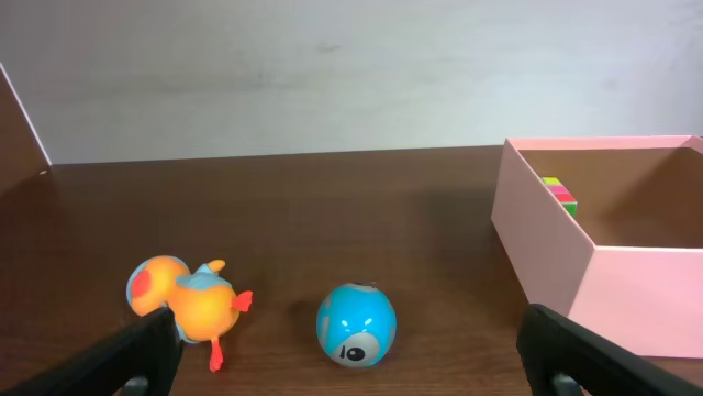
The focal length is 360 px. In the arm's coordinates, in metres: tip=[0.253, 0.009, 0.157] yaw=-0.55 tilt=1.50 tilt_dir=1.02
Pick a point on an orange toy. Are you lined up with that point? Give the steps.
Orange toy: pixel (199, 296)
Where the gripper would land, going straight down: below the image
Offset right in the image ≈ -0.122 m
Offset up in the image ≈ 0.133 m
Image right, in the arm's axes = (cos(yaw), sin(yaw)) = (cos(-0.55), sin(-0.55)) = (0.853, -0.523)
Image up, in the arm's axes = (-sin(yaw), cos(yaw)) = (0.523, 0.853)
Move = offset right × image right + offset up × image up = -0.122 × (0.853, -0.523) + 0.133 × (0.523, 0.853) = (-0.035, 0.177) m
Goal = tip + move = (0.253, 0.009) + (-0.035, 0.177) = (0.218, 0.186) m
Length of the move = √((-0.035)² + 0.177²) = 0.180 m
Lined up (within 0.02 m)? 0.180 ≥ 0.02, so no
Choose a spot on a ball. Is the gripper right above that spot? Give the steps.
Ball: pixel (355, 314)
Where the gripper would land, going straight down: below the image
Offset right in the image ≈ -0.003 m
Offset up in the image ≈ 0.106 m
Image right, in the arm's axes = (cos(yaw), sin(yaw)) = (cos(-0.55), sin(-0.55)) = (0.853, -0.523)
Image up, in the arm's axes = (-sin(yaw), cos(yaw)) = (0.523, 0.853)
Move = offset right × image right + offset up × image up = -0.003 × (0.853, -0.523) + 0.106 × (0.523, 0.853) = (0.053, 0.092) m
Goal = tip + move = (0.253, 0.009) + (0.053, 0.092) = (0.306, 0.101) m
Length of the move = √(0.053² + 0.092²) = 0.106 m
Lined up (within 0.02 m)? 0.106 ≥ 0.02, so no
